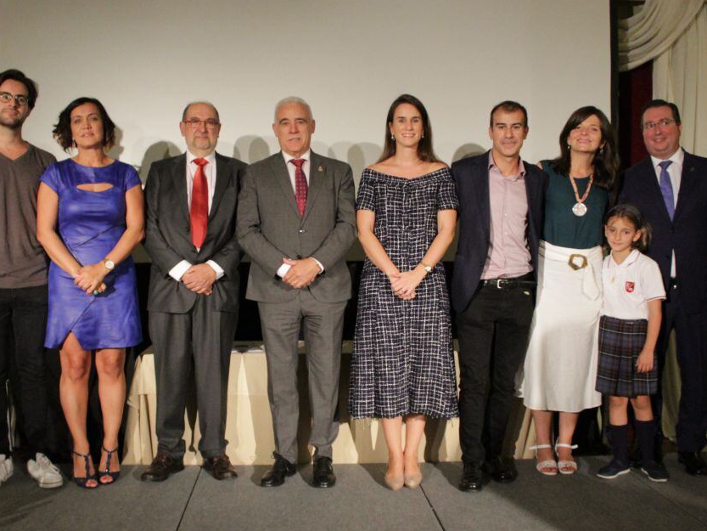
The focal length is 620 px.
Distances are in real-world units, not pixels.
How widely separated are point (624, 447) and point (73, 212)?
273cm

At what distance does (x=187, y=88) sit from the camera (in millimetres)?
3450

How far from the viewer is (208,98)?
3.47m

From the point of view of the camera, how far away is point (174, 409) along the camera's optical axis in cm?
281

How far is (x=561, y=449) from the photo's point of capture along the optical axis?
9.88 ft

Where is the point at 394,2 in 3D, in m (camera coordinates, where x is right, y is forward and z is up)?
(0.23, 3.52, 1.50)

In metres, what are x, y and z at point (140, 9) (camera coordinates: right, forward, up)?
(-1.19, 3.41, 1.43)

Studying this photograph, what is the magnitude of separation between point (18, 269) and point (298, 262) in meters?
1.26

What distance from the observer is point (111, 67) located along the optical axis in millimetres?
3417

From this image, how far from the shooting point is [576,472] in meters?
2.98

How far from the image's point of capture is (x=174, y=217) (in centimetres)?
278

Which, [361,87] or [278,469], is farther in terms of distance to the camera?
[361,87]

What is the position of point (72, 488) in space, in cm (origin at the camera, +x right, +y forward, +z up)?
(-124, 271, -98)

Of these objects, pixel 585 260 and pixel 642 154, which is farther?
pixel 642 154

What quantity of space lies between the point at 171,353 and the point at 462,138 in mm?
2012

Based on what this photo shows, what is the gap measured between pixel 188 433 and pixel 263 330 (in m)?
0.76

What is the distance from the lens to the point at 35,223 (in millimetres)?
2783

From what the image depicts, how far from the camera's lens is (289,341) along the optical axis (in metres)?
2.77

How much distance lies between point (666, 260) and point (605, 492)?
1.10 m

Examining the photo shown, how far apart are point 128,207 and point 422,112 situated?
1379mm
